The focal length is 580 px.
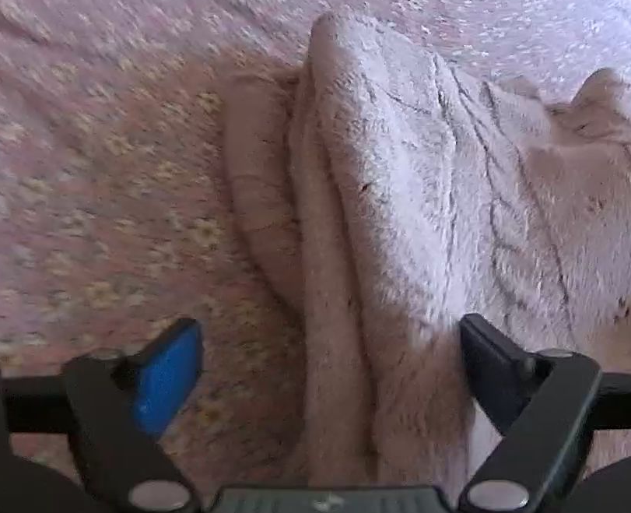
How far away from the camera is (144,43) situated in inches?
10.24

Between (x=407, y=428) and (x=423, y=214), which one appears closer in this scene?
(x=407, y=428)

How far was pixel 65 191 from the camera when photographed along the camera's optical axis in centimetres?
20.4

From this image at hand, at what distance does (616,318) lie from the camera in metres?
0.20

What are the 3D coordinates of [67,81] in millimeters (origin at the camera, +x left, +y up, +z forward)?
(111, 75, 231)

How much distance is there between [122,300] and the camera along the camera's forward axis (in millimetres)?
190

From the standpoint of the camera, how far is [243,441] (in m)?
0.18

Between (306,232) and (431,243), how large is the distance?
0.04 metres

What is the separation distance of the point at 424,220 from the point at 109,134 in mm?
133

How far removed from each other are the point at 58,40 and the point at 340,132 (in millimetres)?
154

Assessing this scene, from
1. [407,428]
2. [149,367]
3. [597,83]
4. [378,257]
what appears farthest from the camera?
[597,83]

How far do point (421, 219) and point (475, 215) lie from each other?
33mm

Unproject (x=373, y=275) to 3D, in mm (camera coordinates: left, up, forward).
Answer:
(-16, -5, 157)

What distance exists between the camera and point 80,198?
8.07 inches

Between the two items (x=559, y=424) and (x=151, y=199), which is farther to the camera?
(x=151, y=199)

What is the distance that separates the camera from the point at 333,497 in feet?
0.21

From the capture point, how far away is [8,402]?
0.286ft

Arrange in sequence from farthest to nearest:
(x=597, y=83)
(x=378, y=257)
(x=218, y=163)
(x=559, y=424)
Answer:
(x=597, y=83) → (x=218, y=163) → (x=378, y=257) → (x=559, y=424)

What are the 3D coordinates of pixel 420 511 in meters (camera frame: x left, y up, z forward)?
(-0.012, -0.029, 0.061)

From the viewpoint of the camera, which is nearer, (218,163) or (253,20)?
(218,163)

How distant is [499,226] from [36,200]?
6.76 inches

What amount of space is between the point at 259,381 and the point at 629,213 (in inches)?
6.35

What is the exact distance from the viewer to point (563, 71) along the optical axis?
0.39m
